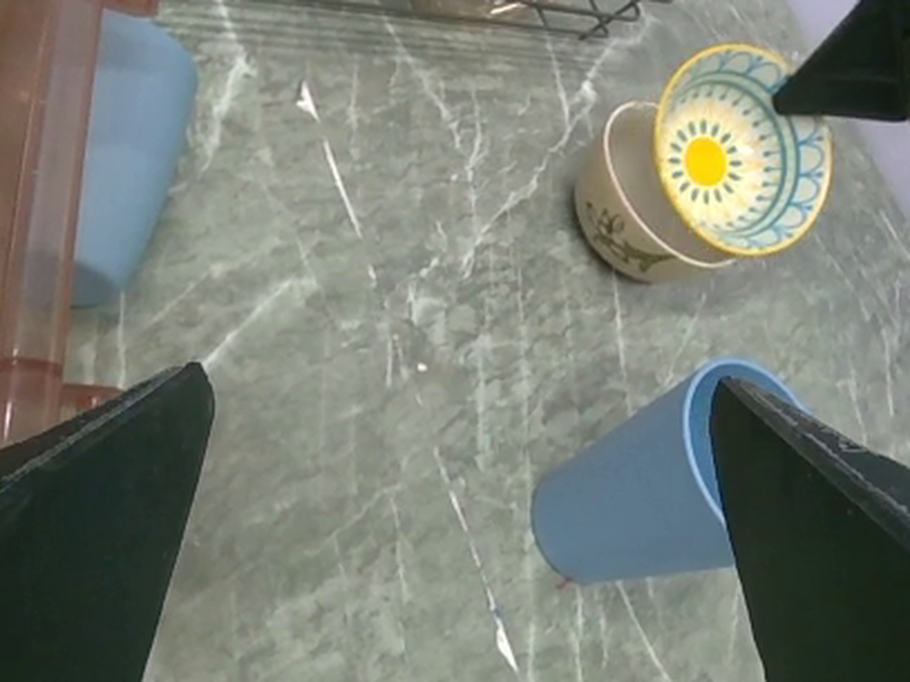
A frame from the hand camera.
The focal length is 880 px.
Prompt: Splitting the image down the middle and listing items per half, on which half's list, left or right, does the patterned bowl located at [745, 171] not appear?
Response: left

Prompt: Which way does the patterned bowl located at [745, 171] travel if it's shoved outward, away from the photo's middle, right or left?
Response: right

